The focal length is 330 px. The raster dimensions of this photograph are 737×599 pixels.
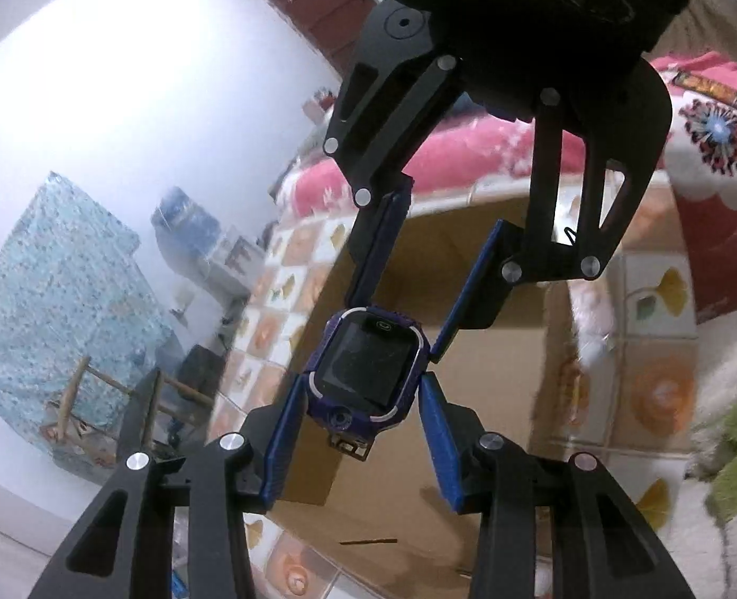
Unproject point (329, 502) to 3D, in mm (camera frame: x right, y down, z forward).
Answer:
(-44, 232, 319)

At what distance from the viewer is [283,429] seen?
86 millimetres

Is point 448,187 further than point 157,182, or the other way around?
point 157,182

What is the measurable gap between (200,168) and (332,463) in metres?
1.962

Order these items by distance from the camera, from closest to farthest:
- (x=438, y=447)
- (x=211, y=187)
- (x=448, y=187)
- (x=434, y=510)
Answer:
(x=438, y=447) → (x=434, y=510) → (x=448, y=187) → (x=211, y=187)

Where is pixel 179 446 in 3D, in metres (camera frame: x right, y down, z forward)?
(-1.043, 0.811, 1.443)

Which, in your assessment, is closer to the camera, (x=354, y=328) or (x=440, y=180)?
(x=354, y=328)

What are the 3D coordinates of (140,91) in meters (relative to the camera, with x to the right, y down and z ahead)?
(-1.416, -1.302, 1.339)

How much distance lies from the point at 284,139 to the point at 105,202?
1334 millimetres

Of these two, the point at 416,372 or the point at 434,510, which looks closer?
the point at 416,372

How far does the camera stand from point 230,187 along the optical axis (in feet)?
6.108

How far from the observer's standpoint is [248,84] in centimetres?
186.9

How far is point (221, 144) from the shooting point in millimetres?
1779

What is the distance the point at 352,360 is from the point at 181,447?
182.8 cm

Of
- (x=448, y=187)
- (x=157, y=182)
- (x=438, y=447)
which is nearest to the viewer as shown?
(x=438, y=447)

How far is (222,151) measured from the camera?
1789 mm

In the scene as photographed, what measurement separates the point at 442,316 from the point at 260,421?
12.10 inches

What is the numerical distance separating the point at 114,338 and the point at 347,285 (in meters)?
1.687

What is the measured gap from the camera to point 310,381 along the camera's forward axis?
0.379ft

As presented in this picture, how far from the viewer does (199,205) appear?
1.729m

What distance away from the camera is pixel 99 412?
124.3 centimetres

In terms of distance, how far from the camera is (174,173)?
62.72 inches

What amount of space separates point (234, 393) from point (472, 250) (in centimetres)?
47.2
